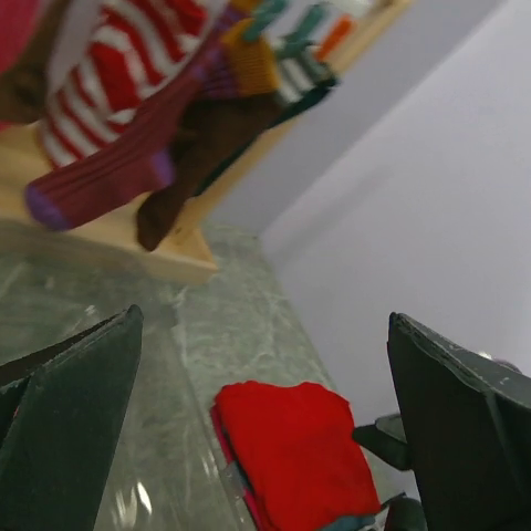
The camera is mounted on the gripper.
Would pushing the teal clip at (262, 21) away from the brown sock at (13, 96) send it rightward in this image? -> yes
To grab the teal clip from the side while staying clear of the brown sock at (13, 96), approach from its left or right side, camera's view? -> right
